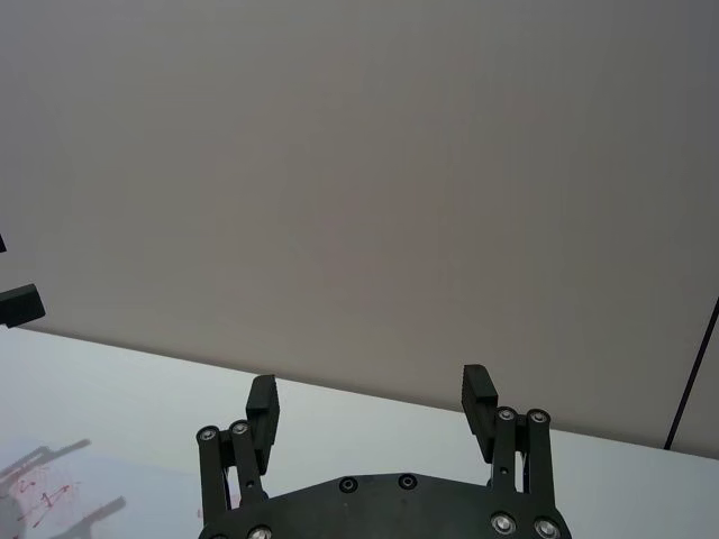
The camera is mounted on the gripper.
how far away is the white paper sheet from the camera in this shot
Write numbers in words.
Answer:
thirty-five centimetres
